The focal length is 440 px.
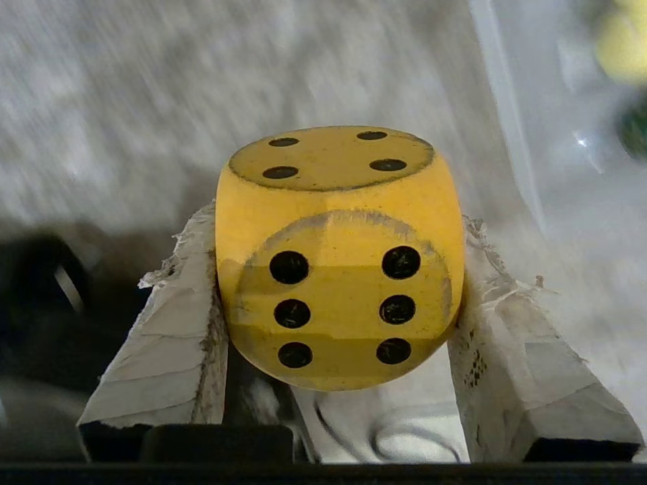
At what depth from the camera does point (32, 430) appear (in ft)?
1.01

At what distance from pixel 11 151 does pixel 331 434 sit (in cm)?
63.1

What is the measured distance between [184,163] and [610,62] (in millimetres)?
422

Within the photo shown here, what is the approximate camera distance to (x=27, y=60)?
0.40 meters

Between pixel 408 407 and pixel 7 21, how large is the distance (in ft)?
2.37

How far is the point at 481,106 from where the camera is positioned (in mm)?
455

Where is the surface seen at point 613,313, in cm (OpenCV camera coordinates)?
(40.2, 9.9, 62.4)

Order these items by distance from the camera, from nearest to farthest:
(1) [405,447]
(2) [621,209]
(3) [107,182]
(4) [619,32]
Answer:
(4) [619,32] → (3) [107,182] → (2) [621,209] → (1) [405,447]

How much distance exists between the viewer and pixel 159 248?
1.725ft

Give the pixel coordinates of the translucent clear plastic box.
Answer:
(564, 148)

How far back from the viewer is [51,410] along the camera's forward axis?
0.30 m

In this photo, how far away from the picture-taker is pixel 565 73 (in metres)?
0.44

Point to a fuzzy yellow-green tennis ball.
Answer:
(645, 38)

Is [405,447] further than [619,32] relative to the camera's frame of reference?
Yes

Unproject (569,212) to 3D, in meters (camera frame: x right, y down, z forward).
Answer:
(0.291, -0.036, 0.532)

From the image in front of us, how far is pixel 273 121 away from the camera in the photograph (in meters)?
0.45

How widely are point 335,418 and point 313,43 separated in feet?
1.86

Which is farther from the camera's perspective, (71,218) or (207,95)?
(71,218)

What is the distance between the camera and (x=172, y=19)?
1.290 feet
